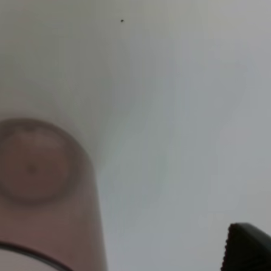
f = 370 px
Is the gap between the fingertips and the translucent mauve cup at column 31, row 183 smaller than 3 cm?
No
